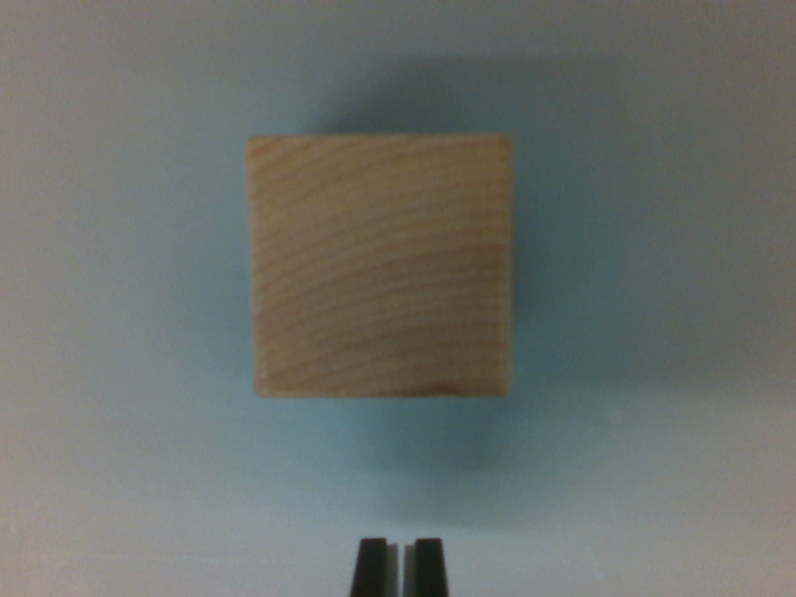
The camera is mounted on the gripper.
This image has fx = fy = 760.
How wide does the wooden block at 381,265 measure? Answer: ~4.3 cm
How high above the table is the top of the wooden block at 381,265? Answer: ~4.2 cm
